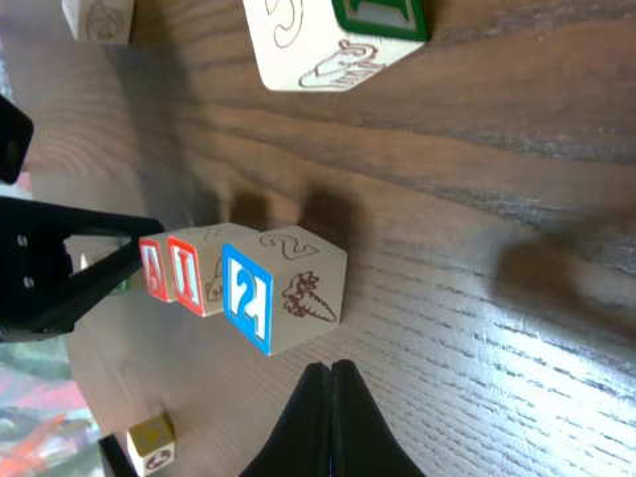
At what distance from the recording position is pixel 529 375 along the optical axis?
99mm

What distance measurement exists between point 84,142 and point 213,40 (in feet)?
0.914

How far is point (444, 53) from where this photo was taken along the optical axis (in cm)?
9.9

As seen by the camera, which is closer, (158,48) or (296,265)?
(296,265)

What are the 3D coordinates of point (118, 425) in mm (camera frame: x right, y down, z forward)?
(-268, 252, 580)

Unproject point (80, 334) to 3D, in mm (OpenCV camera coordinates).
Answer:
(-381, 154, 691)

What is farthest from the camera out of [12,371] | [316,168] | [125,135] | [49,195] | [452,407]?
[12,371]

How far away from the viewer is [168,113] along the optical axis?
0.230 m

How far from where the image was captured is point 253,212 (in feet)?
0.594

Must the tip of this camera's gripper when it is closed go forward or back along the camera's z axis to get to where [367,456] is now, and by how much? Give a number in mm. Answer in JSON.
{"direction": "back", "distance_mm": 35}

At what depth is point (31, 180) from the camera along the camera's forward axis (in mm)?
775

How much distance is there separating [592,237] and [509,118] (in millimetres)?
29

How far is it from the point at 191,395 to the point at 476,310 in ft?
0.812

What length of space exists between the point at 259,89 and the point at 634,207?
12.6 cm

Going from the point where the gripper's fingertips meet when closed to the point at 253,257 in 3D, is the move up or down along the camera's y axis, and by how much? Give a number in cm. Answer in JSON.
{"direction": "up", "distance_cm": 2.9}

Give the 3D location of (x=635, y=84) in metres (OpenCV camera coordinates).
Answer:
(0.054, -0.026, 0.072)

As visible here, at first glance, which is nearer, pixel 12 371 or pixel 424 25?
pixel 424 25

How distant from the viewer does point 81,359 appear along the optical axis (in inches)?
29.09

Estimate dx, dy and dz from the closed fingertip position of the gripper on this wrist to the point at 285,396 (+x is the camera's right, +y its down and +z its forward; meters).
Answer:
(-0.016, 0.037, 0.098)

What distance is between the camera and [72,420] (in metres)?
1.186

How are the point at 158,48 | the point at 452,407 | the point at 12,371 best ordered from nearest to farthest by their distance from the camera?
the point at 452,407 < the point at 158,48 < the point at 12,371

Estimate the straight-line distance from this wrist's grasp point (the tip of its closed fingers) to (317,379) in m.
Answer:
0.014

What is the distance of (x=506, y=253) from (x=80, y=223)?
0.674 ft

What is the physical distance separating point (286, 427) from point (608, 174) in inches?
2.85

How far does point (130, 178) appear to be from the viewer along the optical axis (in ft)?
1.004

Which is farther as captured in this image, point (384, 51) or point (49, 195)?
point (49, 195)

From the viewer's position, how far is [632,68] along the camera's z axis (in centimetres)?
7.2
